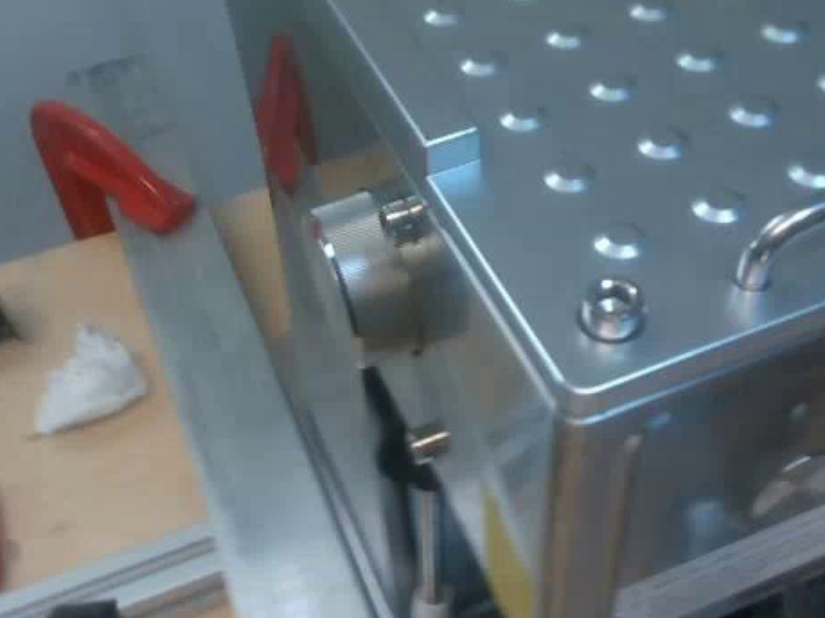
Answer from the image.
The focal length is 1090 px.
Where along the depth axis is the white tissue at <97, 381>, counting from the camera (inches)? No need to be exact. ~22 in
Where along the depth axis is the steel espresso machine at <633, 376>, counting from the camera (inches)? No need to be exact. ~6 in
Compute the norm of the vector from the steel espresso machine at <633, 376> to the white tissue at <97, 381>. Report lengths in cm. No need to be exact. ~45 cm
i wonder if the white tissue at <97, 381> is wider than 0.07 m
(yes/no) No
